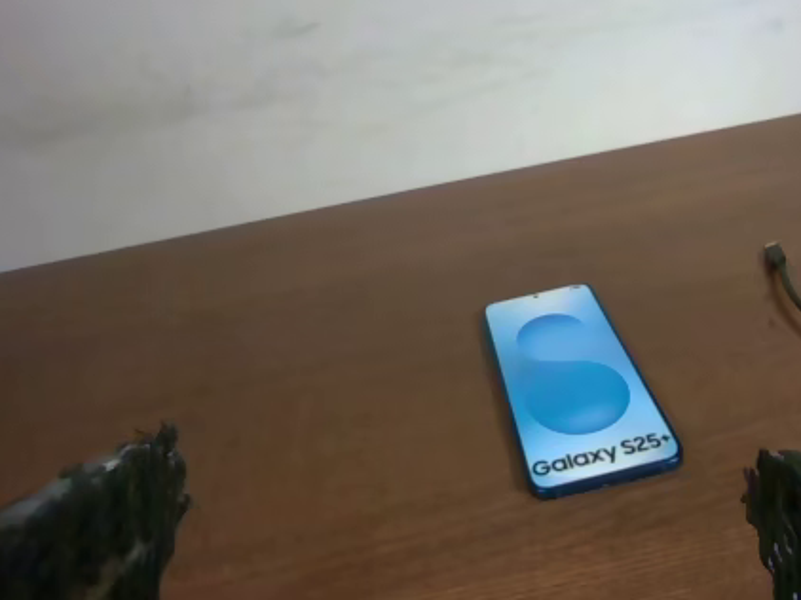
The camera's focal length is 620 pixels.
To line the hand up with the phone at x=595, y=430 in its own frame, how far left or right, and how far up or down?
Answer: In the gripper's frame, pointing the fingers straight at the phone at x=595, y=430 calls for a shift of 2.3 in right and 5.7 in down.
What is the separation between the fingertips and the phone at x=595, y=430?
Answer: The phone at x=595, y=430 sits 9.2 in from the gripper's fingertips.
